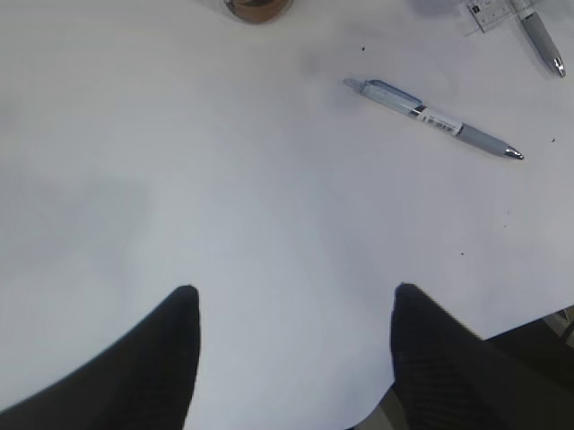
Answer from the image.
Please state the horizontal and vertical adjustment that aligns the gripper's axis with the pen at column 379, row 91. Round it.
right 0.07 m, up 0.03 m
After a 0.11 m push forward along its pointing axis, is the end effector still shy of the pen at column 379, row 91?
yes
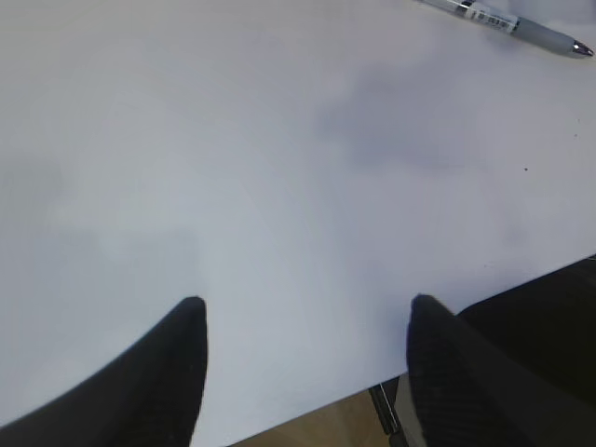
Please state the horizontal and vertical adjustment that aligns the gripper's axis with the pen. Round it.
right 0.15 m, up 0.07 m
After a 0.1 m push forward along its pointing axis, is the end effector still shy of the pen?
yes
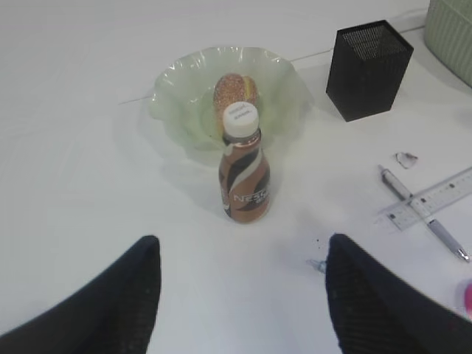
After a 0.2 m push forward along its pointing axis, is the end effector still shy of the pen at column 391, row 181?
yes
